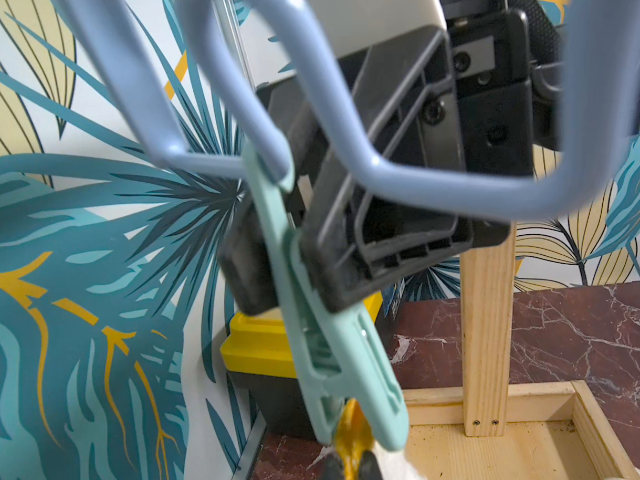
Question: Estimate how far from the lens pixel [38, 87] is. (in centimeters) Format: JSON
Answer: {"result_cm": 32.5}

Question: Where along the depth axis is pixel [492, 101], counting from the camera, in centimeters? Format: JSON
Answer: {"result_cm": 12.2}

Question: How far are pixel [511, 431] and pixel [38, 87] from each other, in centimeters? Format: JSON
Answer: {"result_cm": 58.1}

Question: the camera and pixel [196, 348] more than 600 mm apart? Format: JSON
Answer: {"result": false}

